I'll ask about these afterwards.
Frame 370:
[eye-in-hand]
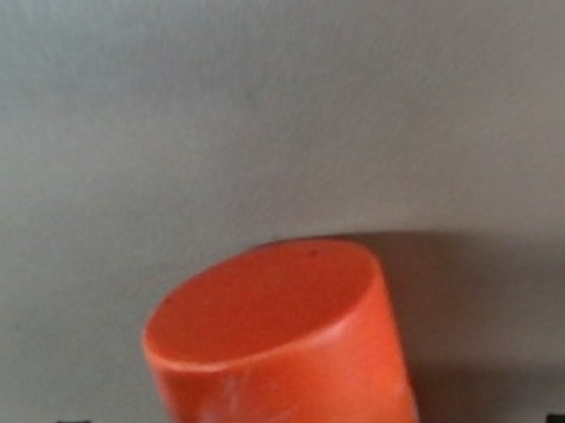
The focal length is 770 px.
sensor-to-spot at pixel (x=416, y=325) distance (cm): 16
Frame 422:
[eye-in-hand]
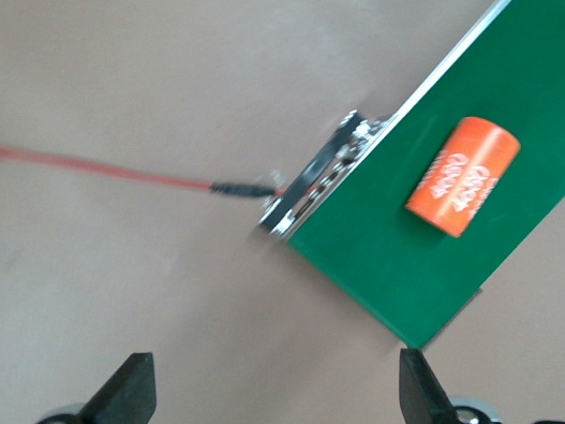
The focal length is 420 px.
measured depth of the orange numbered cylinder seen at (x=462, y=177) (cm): 30
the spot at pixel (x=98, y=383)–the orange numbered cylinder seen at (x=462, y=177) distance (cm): 39
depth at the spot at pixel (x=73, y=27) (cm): 36
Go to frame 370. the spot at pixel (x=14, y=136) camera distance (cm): 18
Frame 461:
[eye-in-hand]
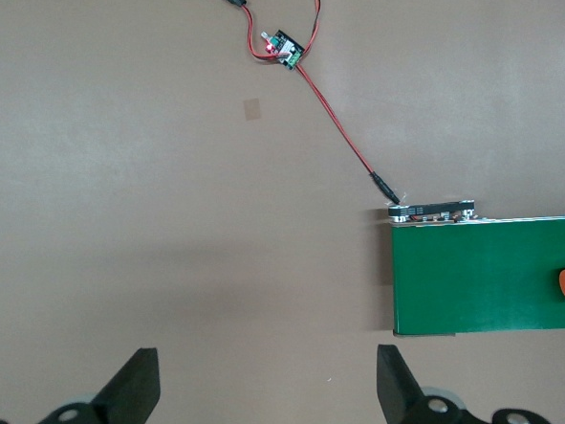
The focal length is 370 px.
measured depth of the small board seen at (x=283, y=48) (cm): 53
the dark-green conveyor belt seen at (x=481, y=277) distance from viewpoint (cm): 48
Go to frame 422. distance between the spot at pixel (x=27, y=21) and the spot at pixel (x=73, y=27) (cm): 4
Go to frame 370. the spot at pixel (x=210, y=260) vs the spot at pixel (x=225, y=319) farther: spot at pixel (x=210, y=260)
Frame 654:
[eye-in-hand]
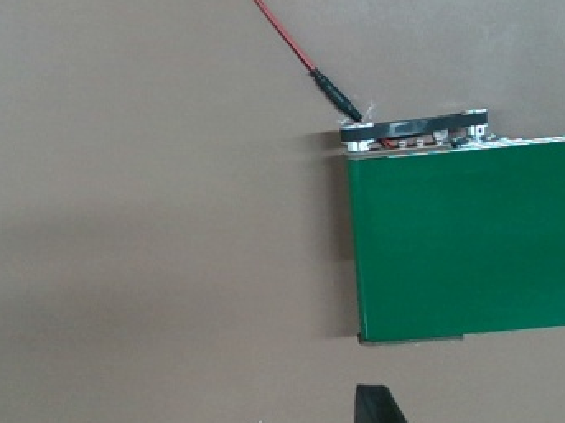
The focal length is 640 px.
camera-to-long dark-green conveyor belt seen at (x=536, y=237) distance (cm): 52
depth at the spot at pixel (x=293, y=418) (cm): 62
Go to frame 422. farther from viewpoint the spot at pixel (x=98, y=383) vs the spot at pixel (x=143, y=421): spot at pixel (x=98, y=383)
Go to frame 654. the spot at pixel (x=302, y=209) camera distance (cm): 58
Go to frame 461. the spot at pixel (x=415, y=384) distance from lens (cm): 12
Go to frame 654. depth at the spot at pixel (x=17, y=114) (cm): 55
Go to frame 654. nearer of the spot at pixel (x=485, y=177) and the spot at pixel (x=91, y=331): spot at pixel (x=485, y=177)
